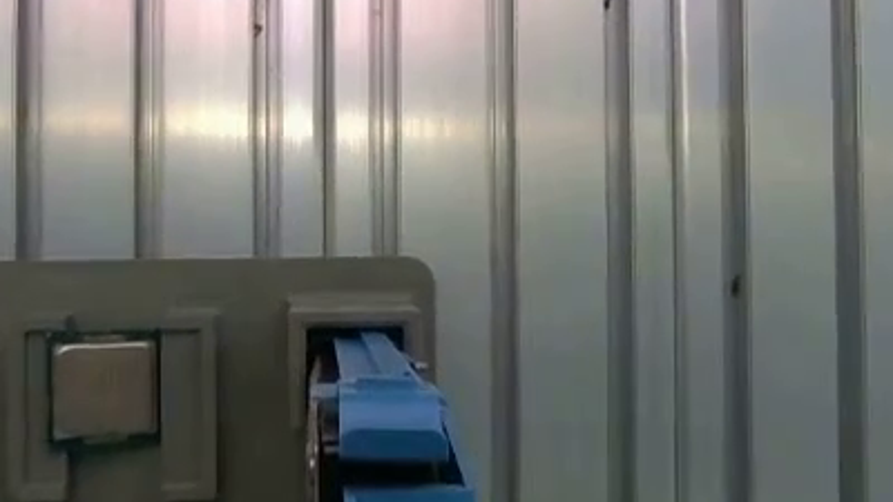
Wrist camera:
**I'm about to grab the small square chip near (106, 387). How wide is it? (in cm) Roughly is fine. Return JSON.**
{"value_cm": 3}

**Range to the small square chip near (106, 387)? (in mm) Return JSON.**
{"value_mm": 279}

